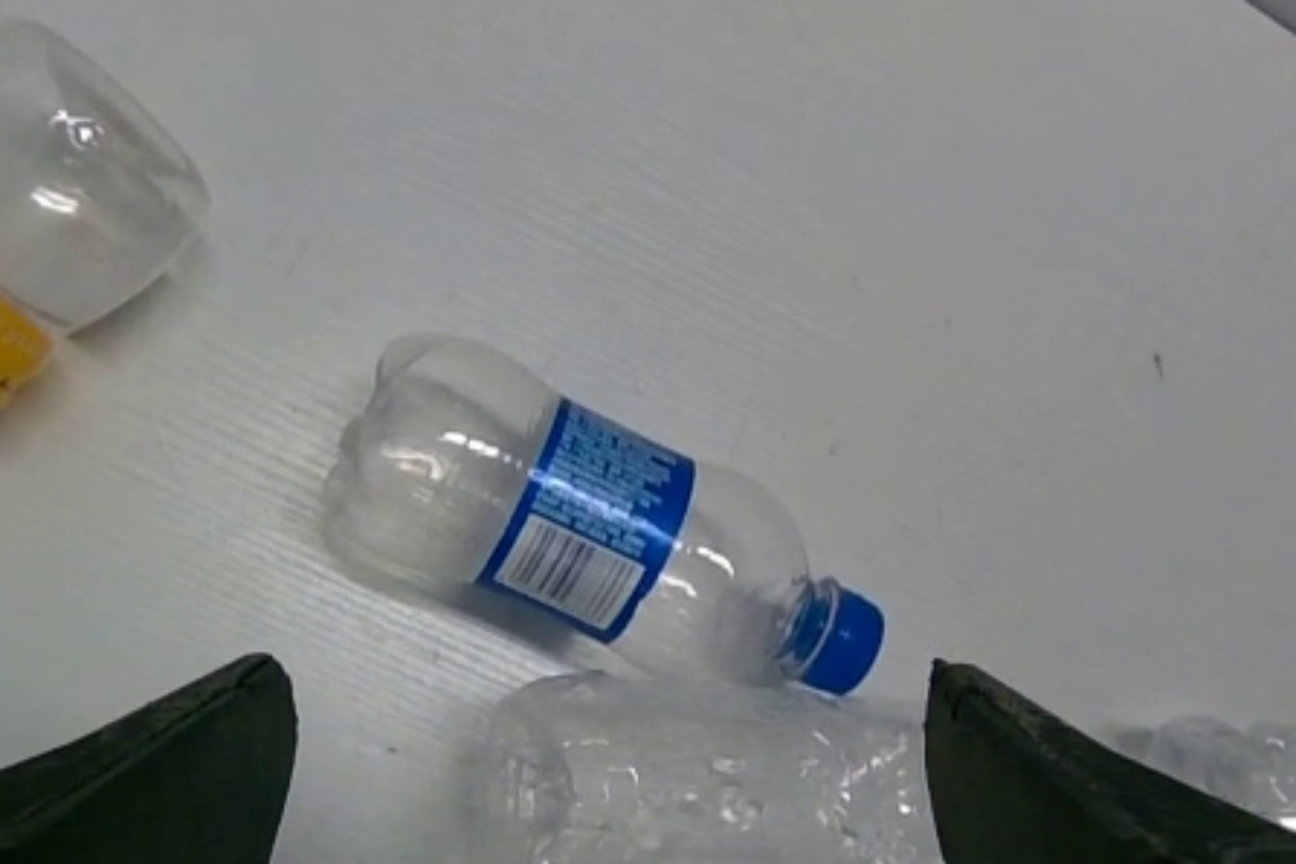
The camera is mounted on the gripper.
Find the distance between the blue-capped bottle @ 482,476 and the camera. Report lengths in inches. Around 11.3 inches.
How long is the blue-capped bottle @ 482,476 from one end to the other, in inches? Around 6.2 inches.
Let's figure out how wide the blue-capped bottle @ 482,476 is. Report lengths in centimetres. Around 5.4 centimetres.
